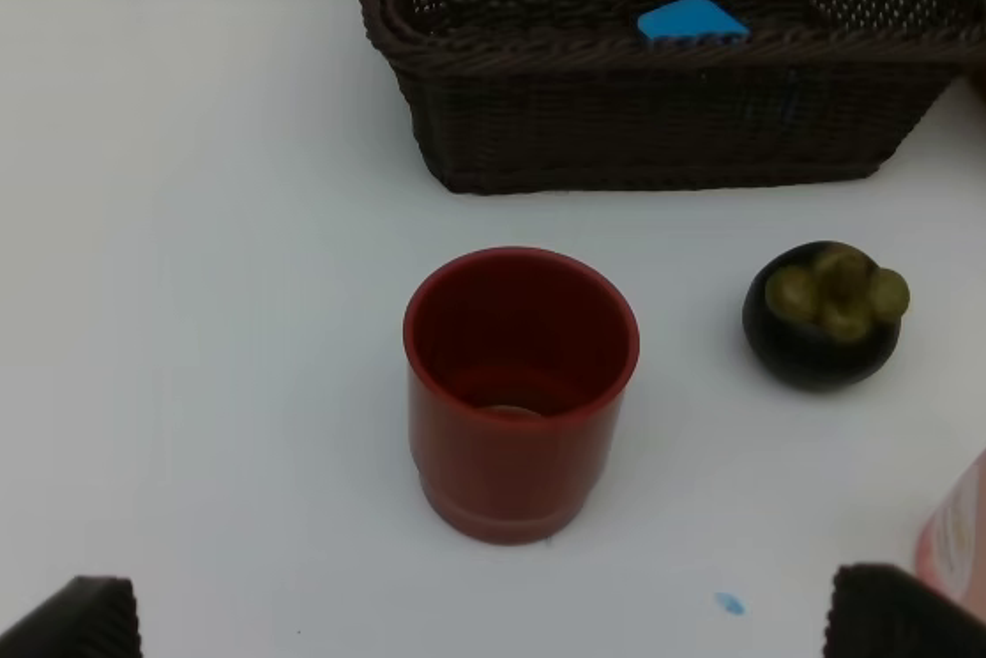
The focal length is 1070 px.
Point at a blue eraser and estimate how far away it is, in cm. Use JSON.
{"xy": [686, 18], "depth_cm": 59.4}
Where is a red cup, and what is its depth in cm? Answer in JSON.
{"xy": [518, 336], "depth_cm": 41.6}
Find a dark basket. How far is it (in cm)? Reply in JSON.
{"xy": [502, 15], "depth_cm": 62.2}
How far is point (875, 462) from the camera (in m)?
0.44
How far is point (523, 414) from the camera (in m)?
0.44
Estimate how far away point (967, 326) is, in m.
0.49
